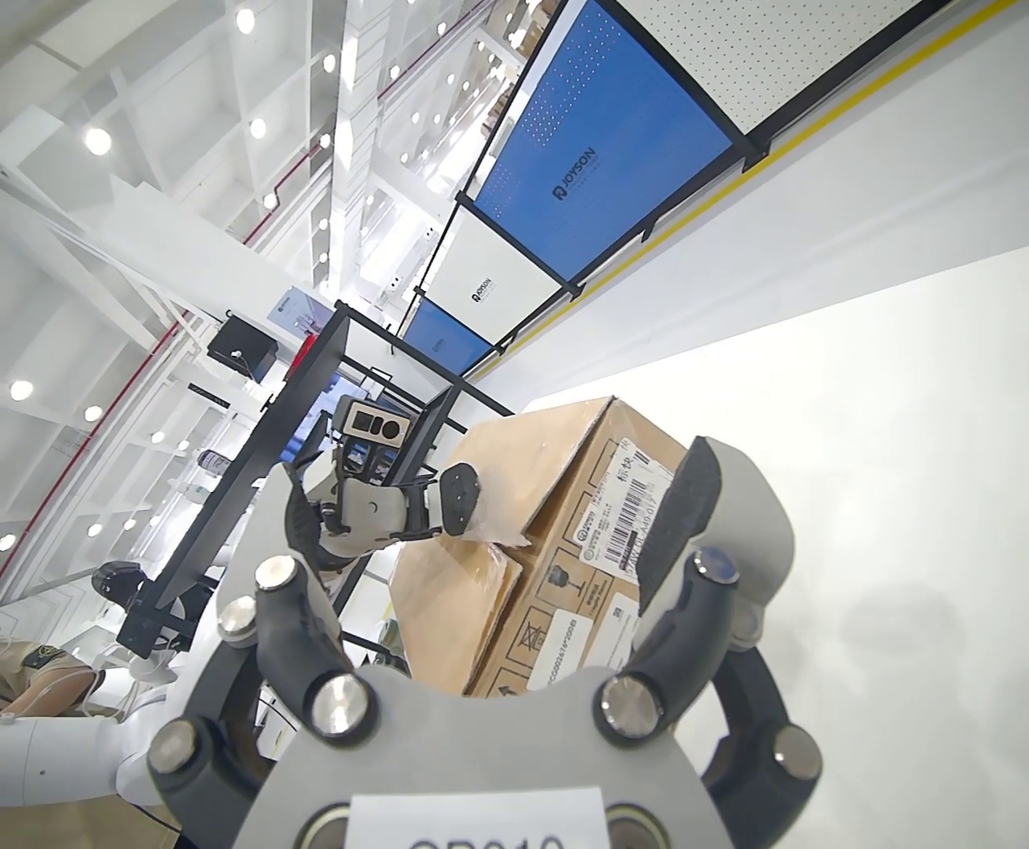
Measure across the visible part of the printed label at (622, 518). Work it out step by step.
Physical span ≈ 8.1 cm
Edges: (599, 569), (651, 458)
Span in the image = √((651 - 599)² + (569 - 458)²) = 123 px
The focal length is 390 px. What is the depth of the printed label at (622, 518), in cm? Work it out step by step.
Distance from the camera = focal length × physical span / span in the image = 390 × 8.1 / 123 = 25.7 cm
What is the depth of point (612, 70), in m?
1.767
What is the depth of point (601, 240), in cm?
268.8
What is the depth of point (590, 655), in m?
0.244
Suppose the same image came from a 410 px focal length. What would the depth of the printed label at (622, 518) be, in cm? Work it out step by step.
Distance from the camera = focal length × physical span / span in the image = 410 × 8.1 / 123 = 27.0 cm
